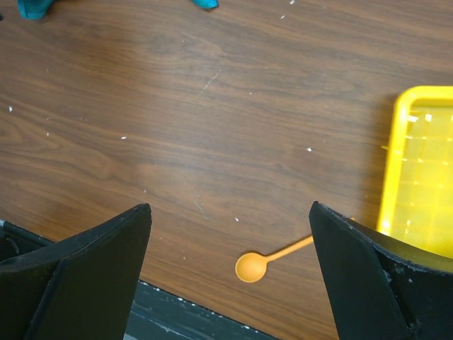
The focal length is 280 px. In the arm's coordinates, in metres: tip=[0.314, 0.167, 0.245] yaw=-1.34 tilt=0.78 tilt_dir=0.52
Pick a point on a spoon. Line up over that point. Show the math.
Spoon: pixel (252, 263)
Going straight down, the gripper lands at: (278, 165)
Gap right in the picture ≈ -0.033 m
Gap up in the picture ≈ -0.141 m
Picture right, in the arm's axes = (cos(yaw), sin(yaw)) = (cos(-1.34), sin(-1.34)) = (0.229, -0.973)
Picture up, in the arm's axes = (-sin(yaw), cos(yaw)) = (0.973, 0.229)
Move = gap right × picture right + gap up × picture up = -0.033 × (0.229, -0.973) + (-0.141) × (0.973, 0.229) = (-0.145, 0.000) m
New position = tip + move = (0.314, 0.167) + (-0.145, 0.000) = (0.169, 0.167) m
Length of the move = √((-0.145)² + 0.000²) = 0.145 m
Already lined up (within 0.02 m)? 0.145 ≥ 0.02, so no
